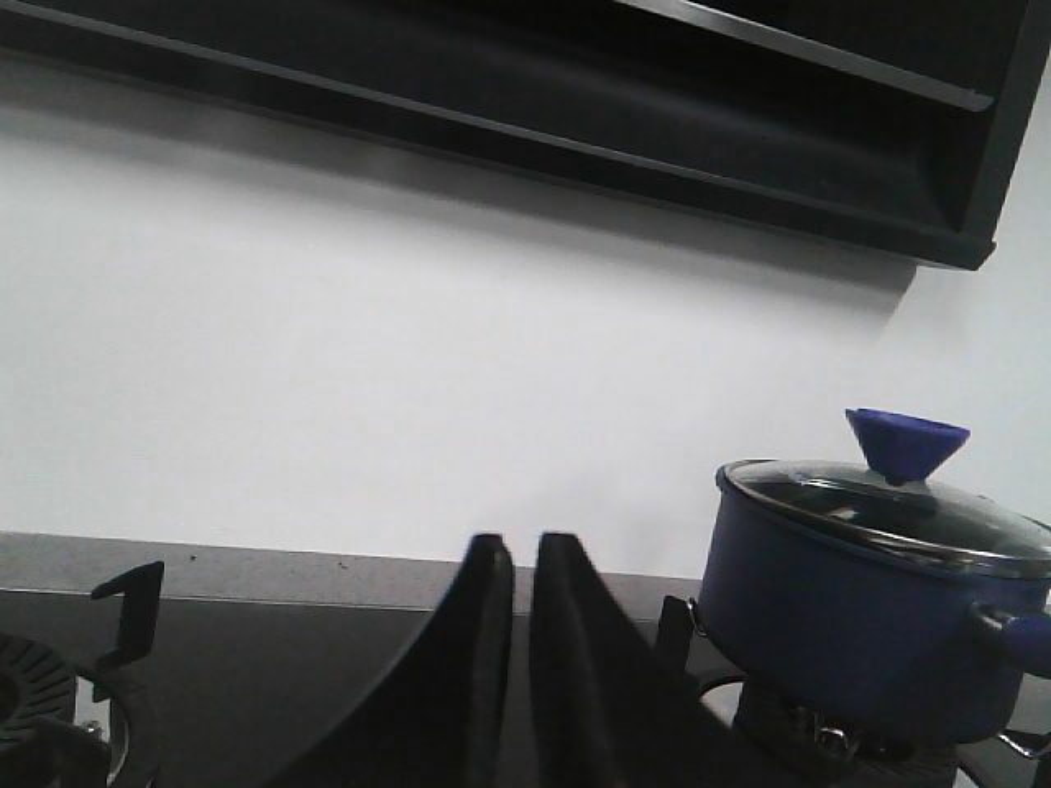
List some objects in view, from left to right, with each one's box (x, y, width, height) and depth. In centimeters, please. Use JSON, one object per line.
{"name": "black wall shelf", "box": [0, 0, 1051, 269], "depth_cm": 66.4}
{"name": "blue cooking pot", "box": [698, 410, 353, 335], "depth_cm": 34.8}

